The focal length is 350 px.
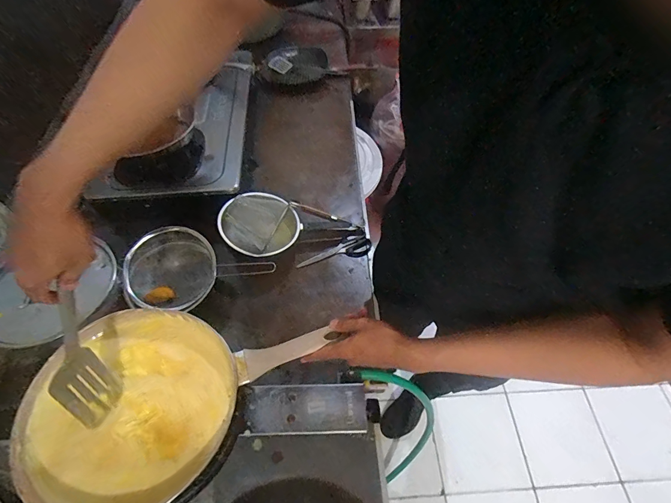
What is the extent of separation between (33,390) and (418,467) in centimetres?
114.6

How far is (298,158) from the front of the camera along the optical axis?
112.8 cm

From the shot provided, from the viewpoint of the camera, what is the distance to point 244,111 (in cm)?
112.0

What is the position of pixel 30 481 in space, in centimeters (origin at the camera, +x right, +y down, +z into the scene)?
(-40.5, 30.6, 47.1)

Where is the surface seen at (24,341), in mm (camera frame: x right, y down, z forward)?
(-552, 160, 628)

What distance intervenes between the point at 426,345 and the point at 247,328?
1.562ft

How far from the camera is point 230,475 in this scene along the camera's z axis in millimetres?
648

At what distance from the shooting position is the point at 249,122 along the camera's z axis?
1.135 m

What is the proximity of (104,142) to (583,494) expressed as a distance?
1.627 m

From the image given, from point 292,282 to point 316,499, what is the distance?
0.443 m

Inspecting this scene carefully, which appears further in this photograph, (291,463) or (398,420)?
(398,420)

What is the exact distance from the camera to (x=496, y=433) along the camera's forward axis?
128.4 centimetres

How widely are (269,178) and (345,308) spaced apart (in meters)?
0.465

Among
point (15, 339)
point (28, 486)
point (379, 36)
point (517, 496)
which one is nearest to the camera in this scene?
point (28, 486)

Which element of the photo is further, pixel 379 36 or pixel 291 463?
pixel 379 36

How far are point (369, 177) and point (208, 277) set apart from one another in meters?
0.822

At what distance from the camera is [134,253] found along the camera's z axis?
77.8 cm

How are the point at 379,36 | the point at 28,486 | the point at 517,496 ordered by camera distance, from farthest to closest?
the point at 379,36, the point at 517,496, the point at 28,486

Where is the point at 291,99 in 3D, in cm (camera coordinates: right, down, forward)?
(-15.4, -53.3, 124.1)

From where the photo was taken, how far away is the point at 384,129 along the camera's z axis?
1510 millimetres

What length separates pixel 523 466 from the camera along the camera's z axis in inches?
47.92

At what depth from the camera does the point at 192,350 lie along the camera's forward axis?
1.925ft

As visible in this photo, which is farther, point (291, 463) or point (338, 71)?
point (338, 71)
